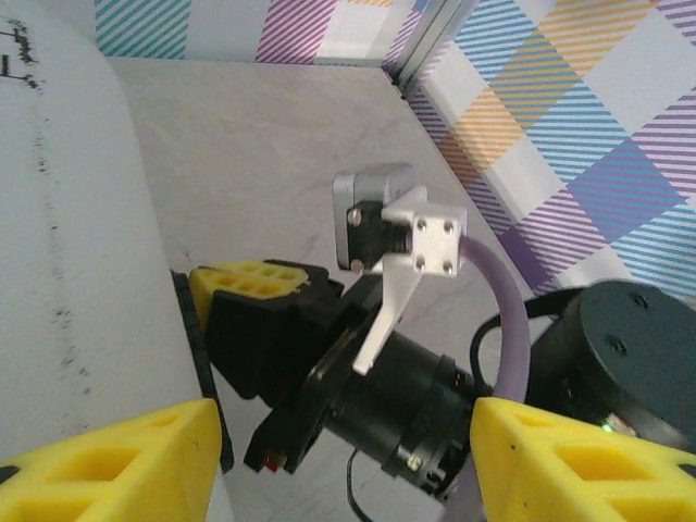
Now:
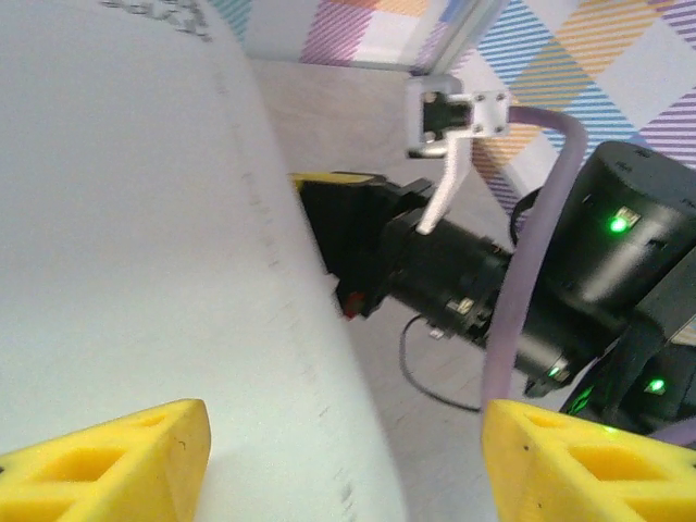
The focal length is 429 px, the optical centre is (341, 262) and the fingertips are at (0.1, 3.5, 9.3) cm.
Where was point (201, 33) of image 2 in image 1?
[22, 75]
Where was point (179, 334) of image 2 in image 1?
out of view
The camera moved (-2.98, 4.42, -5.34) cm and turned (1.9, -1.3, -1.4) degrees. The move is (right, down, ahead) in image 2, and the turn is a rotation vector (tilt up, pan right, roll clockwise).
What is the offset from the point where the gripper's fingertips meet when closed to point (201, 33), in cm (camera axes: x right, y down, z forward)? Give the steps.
In image 1: (22, 75)
Lens distortion: small
With the camera's turn undone = (22, 75) rotated by (-1.9, 1.3, 1.4) degrees = (45, 87)
Shift in x = 45 - 201 = -156 px
Pixels from centre = 45 - 341 = -296 px
Depth = (focal length * move right - pixels from centre * move ahead) / shift = (429 * (-2.98) - (-296) * (-5.34)) / (-156) = (-1278.42 - 1580.64) / (-156) = -2859.06 / (-156) = 18.3 cm
Right of the camera = (x - centre x) * depth / focal length = (201 - 341) * 18.3 / 429 = -6.0 cm
Down from the camera = (y - centre y) * depth / focal length = (33 - 262) * 18.3 / 429 = -9.8 cm
From the fingertips = (right, down, depth) - fingertips = (-6.0, -9.8, 18.3) - (0.1, 3.5, 9.3) = (-6.1, -13.3, 9.0) cm
If I closed now, would that point be between the fingertips? no
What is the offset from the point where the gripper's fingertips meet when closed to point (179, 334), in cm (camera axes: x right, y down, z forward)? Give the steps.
In image 1: out of view, so can't triangulate
Estimated depth ~ 11.7 cm
Right of the camera = (x - centre x) * depth / focal length = (179 - 341) * 11.7 / 429 = -4.4 cm
Down from the camera = (y - centre y) * depth / focal length = (334 - 262) * 11.7 / 429 = 2.0 cm
From the fingertips = (right, down, depth) - fingertips = (-4.4, 2.0, 11.7) - (0.1, 3.5, 9.3) = (-4.5, -1.5, 2.4) cm
If I closed now, would that point be between the fingertips? no
